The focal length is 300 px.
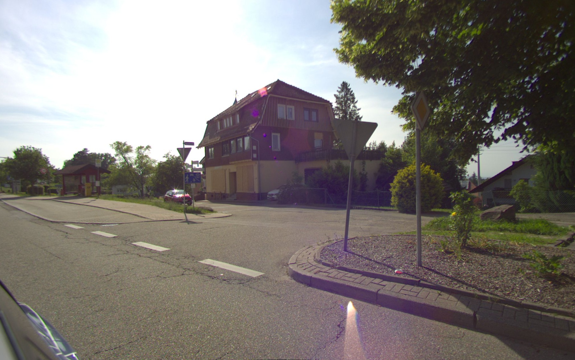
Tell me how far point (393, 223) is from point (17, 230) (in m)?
14.1

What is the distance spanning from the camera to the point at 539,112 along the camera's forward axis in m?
4.49

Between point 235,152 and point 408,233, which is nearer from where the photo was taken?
point 408,233

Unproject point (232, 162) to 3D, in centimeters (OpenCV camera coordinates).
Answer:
(-553, -176, 3264)

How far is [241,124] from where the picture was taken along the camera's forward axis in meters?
32.5

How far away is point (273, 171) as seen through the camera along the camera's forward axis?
30.7 meters

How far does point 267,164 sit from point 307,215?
1478cm

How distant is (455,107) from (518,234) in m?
5.14

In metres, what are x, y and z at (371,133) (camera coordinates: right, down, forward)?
(1.57, -0.78, 5.27)

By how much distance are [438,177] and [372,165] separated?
18.6m

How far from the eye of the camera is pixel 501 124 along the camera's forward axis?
4684 millimetres

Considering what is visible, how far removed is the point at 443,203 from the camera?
14.1 metres

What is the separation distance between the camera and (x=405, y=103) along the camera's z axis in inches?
195

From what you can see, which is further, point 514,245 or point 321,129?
point 321,129

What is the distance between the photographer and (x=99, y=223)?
495 inches

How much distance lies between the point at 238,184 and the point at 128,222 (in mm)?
20373

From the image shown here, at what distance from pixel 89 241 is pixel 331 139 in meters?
29.6

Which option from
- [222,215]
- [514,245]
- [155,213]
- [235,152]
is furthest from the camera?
[235,152]

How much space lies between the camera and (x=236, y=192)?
33.3m

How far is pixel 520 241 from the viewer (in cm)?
687

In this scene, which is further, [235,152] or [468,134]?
[235,152]

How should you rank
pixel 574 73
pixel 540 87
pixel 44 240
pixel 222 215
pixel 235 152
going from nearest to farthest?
pixel 574 73
pixel 540 87
pixel 44 240
pixel 222 215
pixel 235 152

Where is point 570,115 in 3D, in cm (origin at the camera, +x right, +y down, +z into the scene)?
(409, -88, 426)
